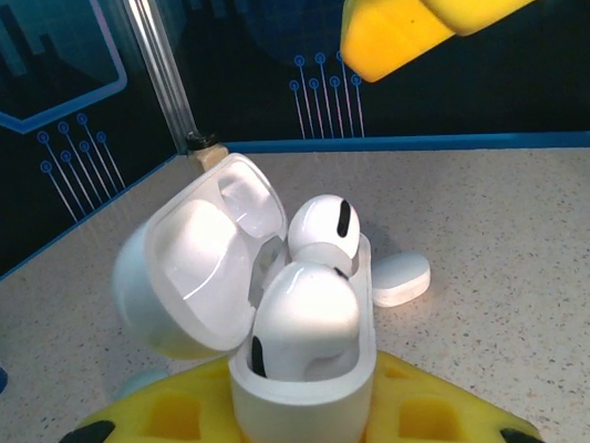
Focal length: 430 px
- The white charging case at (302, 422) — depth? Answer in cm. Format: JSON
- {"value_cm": 5.4}
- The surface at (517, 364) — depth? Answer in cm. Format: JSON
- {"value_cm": 29.1}
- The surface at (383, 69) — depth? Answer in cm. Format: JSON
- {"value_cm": 14.5}
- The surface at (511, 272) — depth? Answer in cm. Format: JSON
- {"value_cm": 36.7}
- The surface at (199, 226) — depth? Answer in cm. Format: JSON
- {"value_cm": 7.0}
